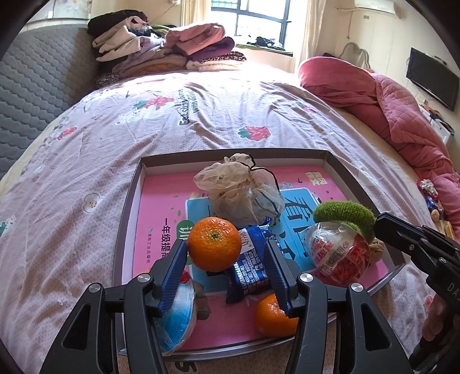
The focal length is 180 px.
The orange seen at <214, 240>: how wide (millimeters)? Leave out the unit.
37

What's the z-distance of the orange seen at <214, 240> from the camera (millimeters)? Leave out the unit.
116

